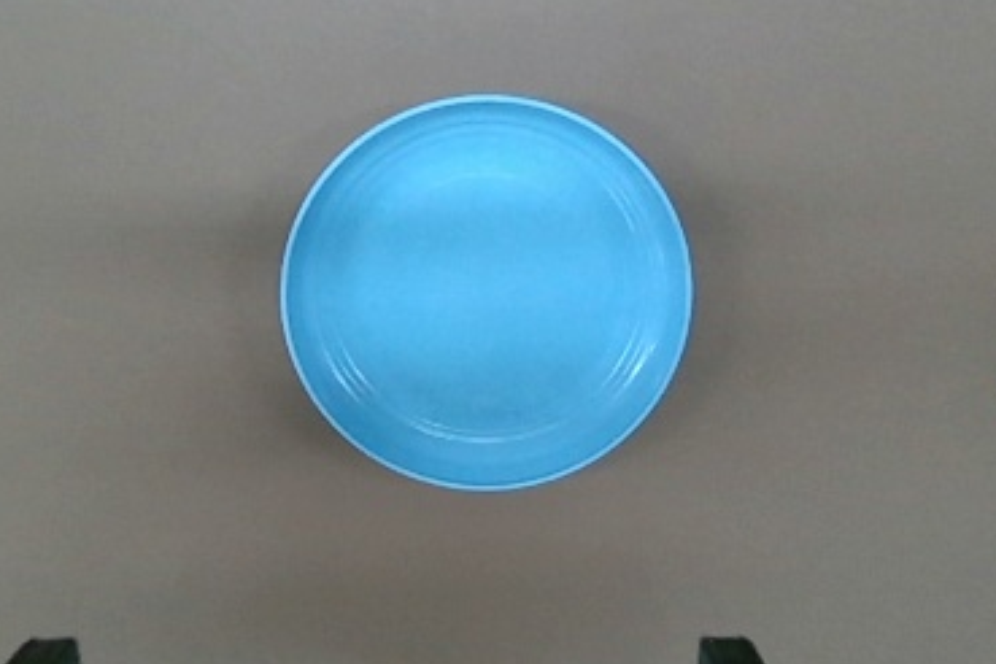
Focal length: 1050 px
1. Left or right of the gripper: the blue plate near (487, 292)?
Right
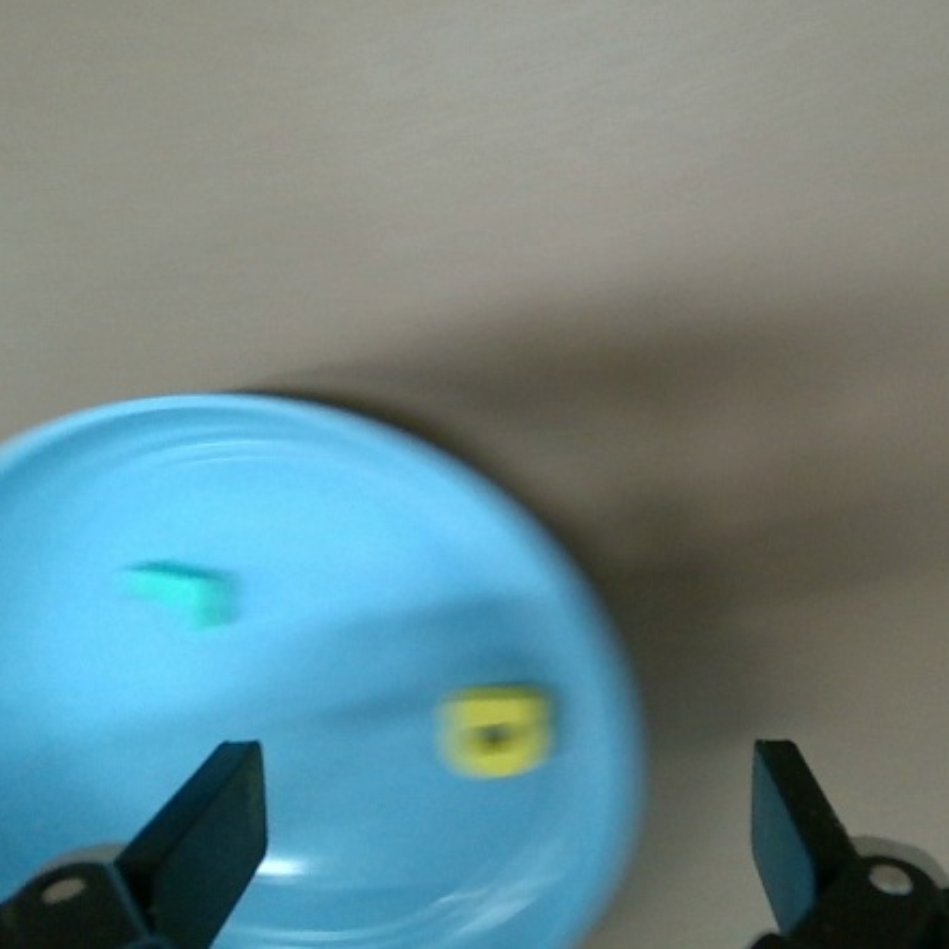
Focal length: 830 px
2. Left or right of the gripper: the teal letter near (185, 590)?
Left
